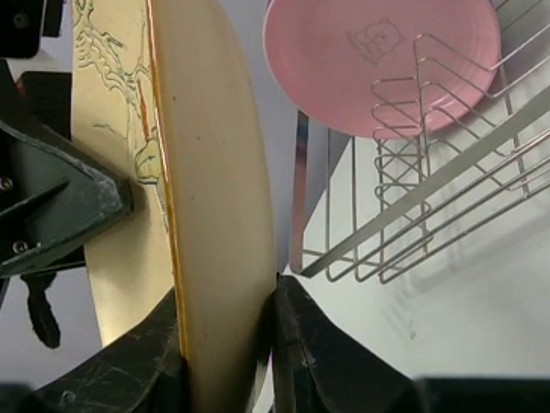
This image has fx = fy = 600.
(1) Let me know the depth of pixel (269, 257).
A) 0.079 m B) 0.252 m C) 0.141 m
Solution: C
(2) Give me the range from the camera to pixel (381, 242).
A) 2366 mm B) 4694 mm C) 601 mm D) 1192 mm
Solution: C
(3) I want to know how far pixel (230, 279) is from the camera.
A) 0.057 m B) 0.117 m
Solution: B
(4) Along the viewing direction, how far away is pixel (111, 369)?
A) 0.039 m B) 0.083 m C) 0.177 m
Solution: B
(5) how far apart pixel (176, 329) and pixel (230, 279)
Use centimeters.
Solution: 1.9 cm.
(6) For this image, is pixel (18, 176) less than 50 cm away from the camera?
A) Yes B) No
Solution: A
